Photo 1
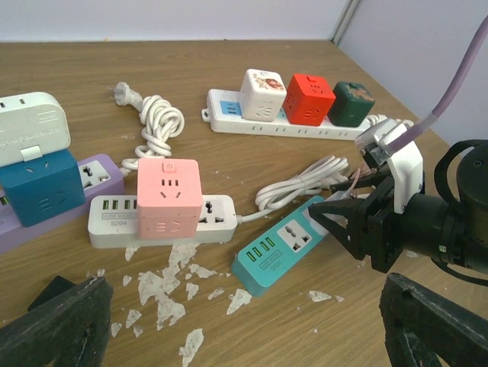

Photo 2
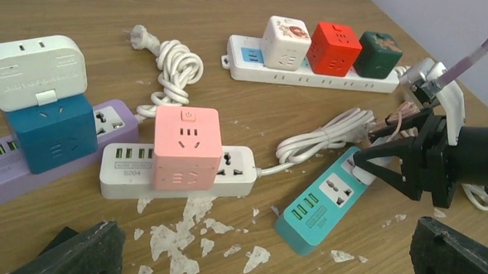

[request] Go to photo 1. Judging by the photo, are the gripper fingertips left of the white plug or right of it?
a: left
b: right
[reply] b
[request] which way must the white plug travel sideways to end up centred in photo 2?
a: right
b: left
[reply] a
